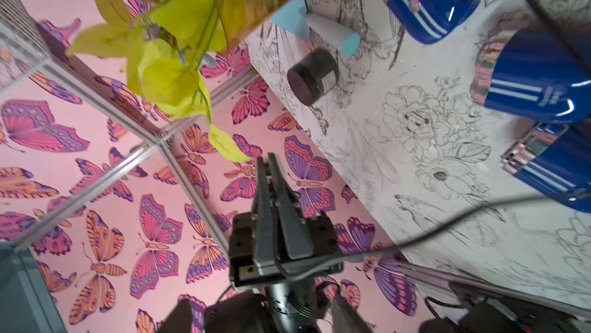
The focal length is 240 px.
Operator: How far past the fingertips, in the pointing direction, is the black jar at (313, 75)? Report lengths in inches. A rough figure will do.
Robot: 14 in
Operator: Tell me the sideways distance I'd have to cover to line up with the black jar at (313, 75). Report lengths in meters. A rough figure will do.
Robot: 0.08 m right
